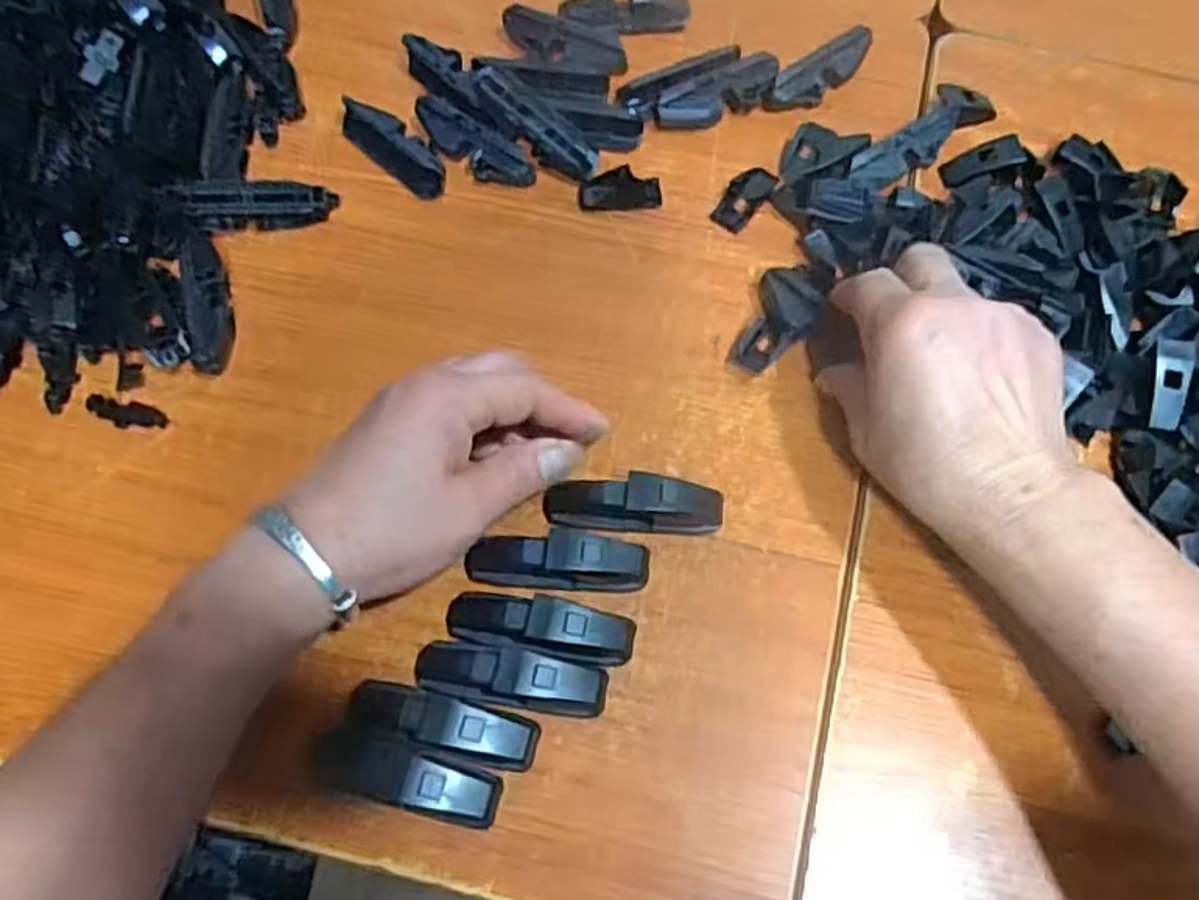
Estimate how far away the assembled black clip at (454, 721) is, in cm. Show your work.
Opposite edges: (350, 697), (535, 751)
Actual size ~ 7.5 cm
Apparent size = sqrt((535 - 350)**2 + (751 - 697)**2) = 193 px
Focal length ~ 880 px
Distance from the camera = focal length * actual size / apparent size = 880 * 7.5 / 193 = 34.2 cm
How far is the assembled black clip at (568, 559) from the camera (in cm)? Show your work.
Opposite edges: (466, 555), (649, 563)
Actual size ~ 7.7 cm
Apparent size = sqrt((649 - 466)**2 + (563 - 555)**2) = 183 px
Distance from the camera = focal length * actual size / apparent size = 880 * 7.7 / 183 = 37.0 cm
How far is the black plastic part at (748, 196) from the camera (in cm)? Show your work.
Opposite edges: (763, 168), (724, 229)
Actual size ~ 3.8 cm
Apparent size = sqrt((763 - 724)**2 + (229 - 168)**2) = 72 px
Distance from the camera = focal length * actual size / apparent size = 880 * 3.8 / 72 = 46.4 cm
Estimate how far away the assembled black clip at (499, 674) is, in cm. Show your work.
Opposite edges: (417, 656), (604, 698)
Actual size ~ 7.6 cm
Apparent size = sqrt((604 - 417)**2 + (698 - 656)**2) = 192 px
Distance from the camera = focal length * actual size / apparent size = 880 * 7.6 / 192 = 34.8 cm
